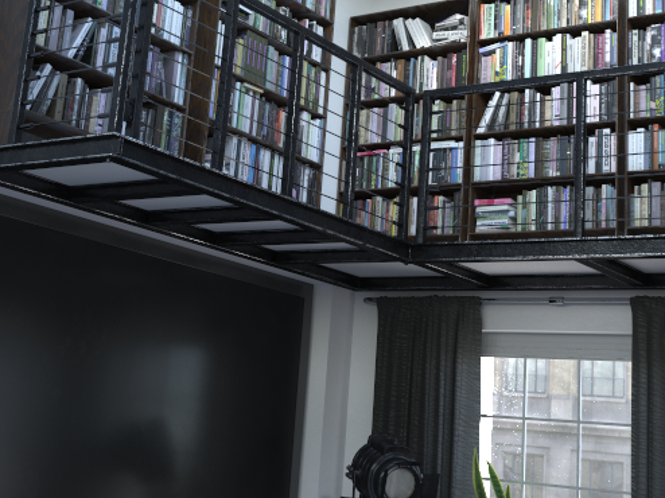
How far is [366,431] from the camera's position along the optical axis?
7310mm

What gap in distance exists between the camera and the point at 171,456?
20.5ft

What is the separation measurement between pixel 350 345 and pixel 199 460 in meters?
1.41

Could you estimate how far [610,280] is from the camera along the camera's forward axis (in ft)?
21.6

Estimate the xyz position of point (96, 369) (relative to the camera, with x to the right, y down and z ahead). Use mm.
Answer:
(-1144, 582, 5805)

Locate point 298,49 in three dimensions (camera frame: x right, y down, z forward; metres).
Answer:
(-0.16, -0.93, 5.50)

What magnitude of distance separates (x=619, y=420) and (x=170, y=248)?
2554 millimetres

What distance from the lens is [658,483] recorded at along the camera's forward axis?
6207 mm

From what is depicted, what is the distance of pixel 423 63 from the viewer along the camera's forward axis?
7229 millimetres

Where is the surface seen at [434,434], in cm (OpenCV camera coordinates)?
(56, 102, 693)

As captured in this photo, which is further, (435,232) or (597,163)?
(435,232)

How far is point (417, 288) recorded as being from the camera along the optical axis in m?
7.19

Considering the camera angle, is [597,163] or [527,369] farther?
[527,369]

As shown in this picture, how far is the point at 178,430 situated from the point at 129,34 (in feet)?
8.17

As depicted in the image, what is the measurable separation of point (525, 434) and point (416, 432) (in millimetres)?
599

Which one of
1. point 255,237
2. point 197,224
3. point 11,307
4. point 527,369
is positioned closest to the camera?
point 11,307

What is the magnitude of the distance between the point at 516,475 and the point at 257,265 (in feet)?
6.01

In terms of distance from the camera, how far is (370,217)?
7252 millimetres

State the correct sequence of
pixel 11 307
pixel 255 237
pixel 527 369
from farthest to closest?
1. pixel 527 369
2. pixel 255 237
3. pixel 11 307

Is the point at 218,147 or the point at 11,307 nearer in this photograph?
the point at 218,147

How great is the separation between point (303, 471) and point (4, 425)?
7.63ft

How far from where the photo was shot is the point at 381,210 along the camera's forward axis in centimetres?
722

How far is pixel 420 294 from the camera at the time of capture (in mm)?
7274
